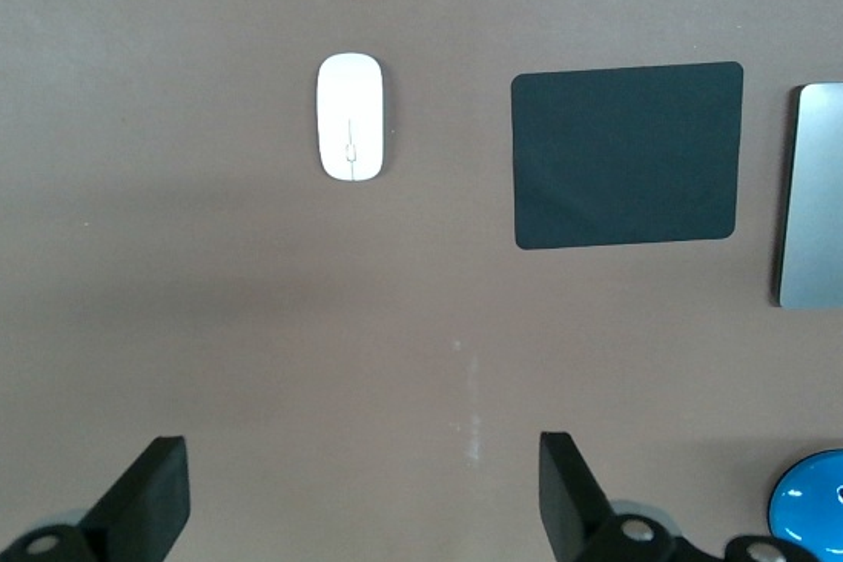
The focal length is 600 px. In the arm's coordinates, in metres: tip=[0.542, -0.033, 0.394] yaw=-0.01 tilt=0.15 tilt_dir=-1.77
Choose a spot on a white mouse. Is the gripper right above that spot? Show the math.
White mouse: pixel (349, 76)
Where the gripper would land: (404, 184)
Error right in the picture ≈ -0.046 m
Error up in the picture ≈ 0.100 m
Picture right, in the arm's axes = (cos(yaw), sin(yaw)) = (cos(-0.01), sin(-0.01)) = (1.000, -0.010)
Picture up, in the arm's axes = (-sin(yaw), cos(yaw)) = (0.010, 1.000)
Move = error right * picture right + error up * picture up = -0.046 * (1.000, -0.010) + 0.100 * (0.010, 1.000) = (-0.045, 0.100) m
Target = tip + move = (0.542, -0.033) + (-0.045, 0.100) = (0.497, 0.067) m
Length of the move = sqrt((-0.045)^2 + 0.100^2) = 0.110 m
Lined up (within 0.02 m)? 0.110 >= 0.02, so no
